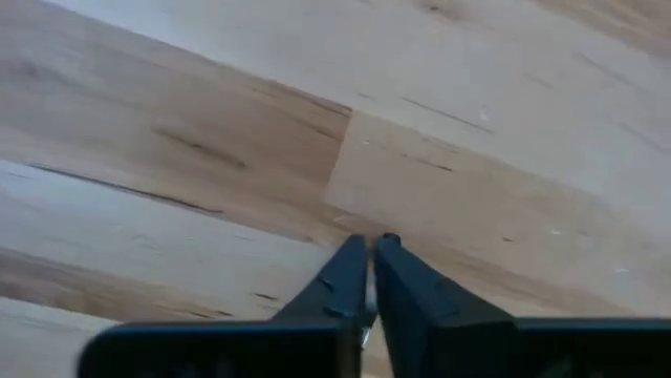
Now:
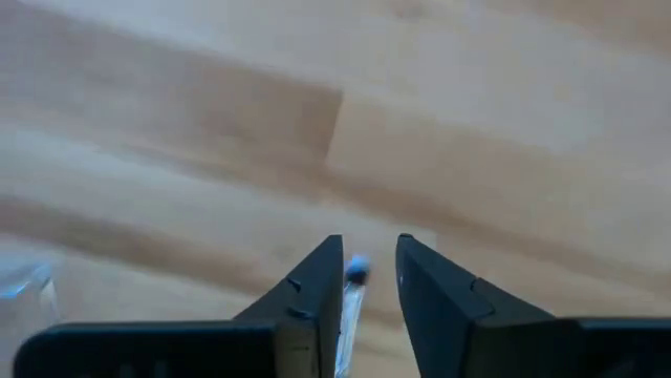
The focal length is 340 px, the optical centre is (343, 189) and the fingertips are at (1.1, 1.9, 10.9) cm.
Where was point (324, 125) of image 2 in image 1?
[325, 152]
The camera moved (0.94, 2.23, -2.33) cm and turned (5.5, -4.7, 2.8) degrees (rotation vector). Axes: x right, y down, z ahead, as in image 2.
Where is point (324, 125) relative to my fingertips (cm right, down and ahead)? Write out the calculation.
In image 1: (325, 152)
Lens distortion: small
Corrected for the turn = (325, 152) rotated by (-5.5, 4.7, -2.8) degrees = (352, 185)
Parallax in y = 185 - 125 = 60 px
Pixels from centre = 185 - 189 = -4 px
Depth = (focal length * move down - pixels from centre * move ahead) / parallax = (340 * 2.23 - (-4) * (-2.33)) / 60 = (758.2 - 9.32) / 60 = 748.88 / 60 = 12.5 cm
Right of the camera = (x - centre x) * depth / focal length = (324 - 343) * 12.5 / 340 = -0.7 cm
Down from the camera = (y - centre y) * depth / focal length = (125 - 189) * 12.5 / 340 = -2.4 cm
From the fingertips = (right, down, depth) - fingertips = (-0.7, -2.4, 12.5) - (1.1, 1.9, 10.9) = (-1.8, -4.3, 1.6) cm
Is that point where the fingertips would close? no
